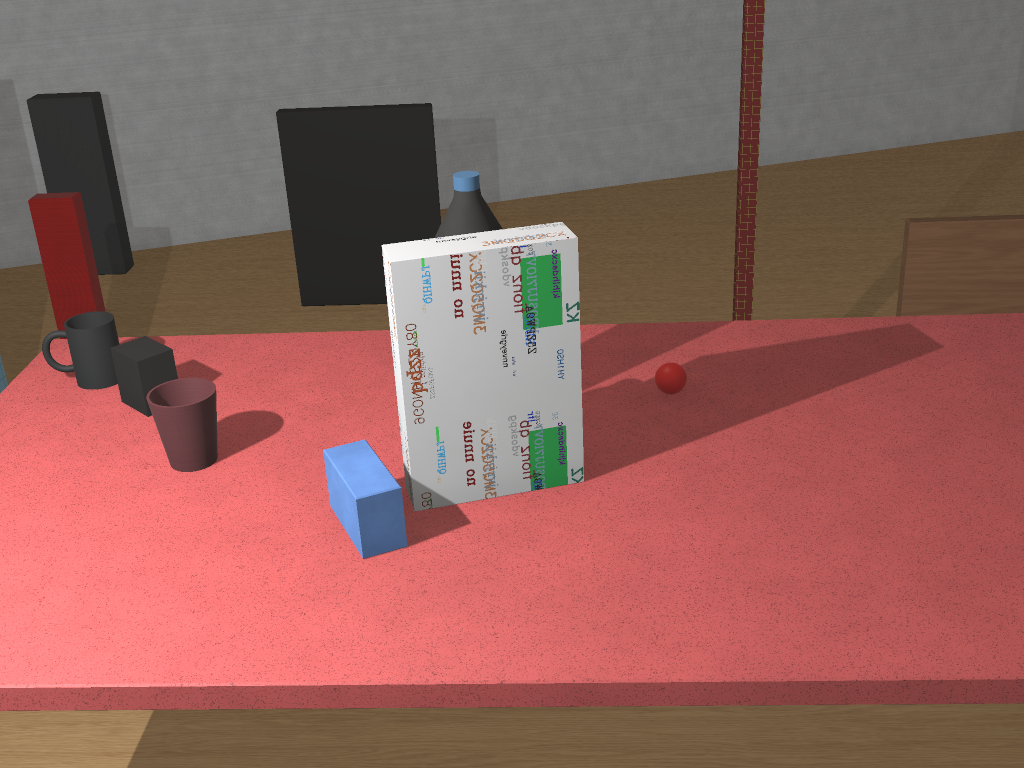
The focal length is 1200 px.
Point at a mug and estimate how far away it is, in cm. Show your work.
Position in the image: (87, 349)
Endpoints: (74, 316), (89, 389)
Apparent span = sqrt((89 - 74)**2 + (389 - 316)**2) = 75 px
Real span ~ 10.5 cm
Distance from the camera = focal length * real span / apparent span = 1200 * 10.5 / 75 = 168.0 cm
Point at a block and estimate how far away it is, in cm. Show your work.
Position in the image: (142, 370)
Endpoints: (118, 382), (176, 370)
Apparent span = sqrt((176 - 118)**2 + (382 - 370)**2) = 59 px
Real span ~ 8.0 cm
Distance from the camera = focal length * real span / apparent span = 1200 * 8.0 / 59 = 162.7 cm
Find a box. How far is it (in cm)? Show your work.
Position in the image: (487, 362)
Endpoints: (478, 232), (505, 495)
Apparent span = sqrt((505 - 478)**2 + (495 - 232)**2) = 264 px
Real span ~ 29.6 cm
Distance from the camera = focal length * real span / apparent span = 1200 * 29.6 / 264 = 134.5 cm
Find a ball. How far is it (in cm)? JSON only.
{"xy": [670, 378], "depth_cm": 150.8}
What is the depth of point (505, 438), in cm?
129.5
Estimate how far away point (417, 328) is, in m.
1.22
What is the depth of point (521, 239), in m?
1.22
